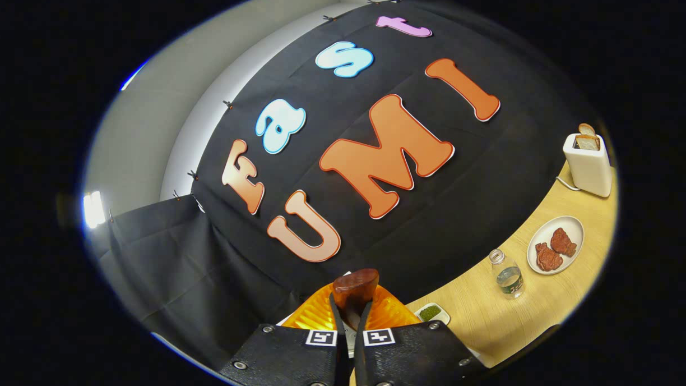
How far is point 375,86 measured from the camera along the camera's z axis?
1.644 feet

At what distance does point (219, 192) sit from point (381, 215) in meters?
0.831

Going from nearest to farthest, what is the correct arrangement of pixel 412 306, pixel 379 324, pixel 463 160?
1. pixel 379 324
2. pixel 463 160
3. pixel 412 306

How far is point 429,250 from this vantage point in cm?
57.0

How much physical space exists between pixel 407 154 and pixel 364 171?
151mm

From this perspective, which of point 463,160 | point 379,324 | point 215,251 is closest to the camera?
point 379,324

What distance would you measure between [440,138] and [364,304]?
560mm

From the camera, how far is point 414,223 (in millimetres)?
566

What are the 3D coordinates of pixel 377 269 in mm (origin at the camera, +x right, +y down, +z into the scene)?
(135, 341, 647)

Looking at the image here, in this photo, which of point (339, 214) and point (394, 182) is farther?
point (339, 214)

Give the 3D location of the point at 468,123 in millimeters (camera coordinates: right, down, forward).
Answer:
(408, -267, 441)

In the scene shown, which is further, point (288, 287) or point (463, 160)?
point (288, 287)

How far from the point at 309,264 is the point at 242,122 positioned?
81.0cm

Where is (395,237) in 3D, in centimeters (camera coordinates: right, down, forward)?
(18.6, 17.7, 59.6)

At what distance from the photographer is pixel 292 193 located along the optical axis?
2.194 feet

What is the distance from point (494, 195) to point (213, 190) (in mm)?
1310

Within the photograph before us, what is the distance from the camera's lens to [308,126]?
0.598 m

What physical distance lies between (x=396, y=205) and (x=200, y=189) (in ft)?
3.629

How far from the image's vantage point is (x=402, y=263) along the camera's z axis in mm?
612

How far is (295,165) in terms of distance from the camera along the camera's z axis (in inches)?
25.26

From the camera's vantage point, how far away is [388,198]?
57.0 centimetres

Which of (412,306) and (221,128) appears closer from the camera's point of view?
(412,306)

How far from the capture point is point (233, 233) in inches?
32.41
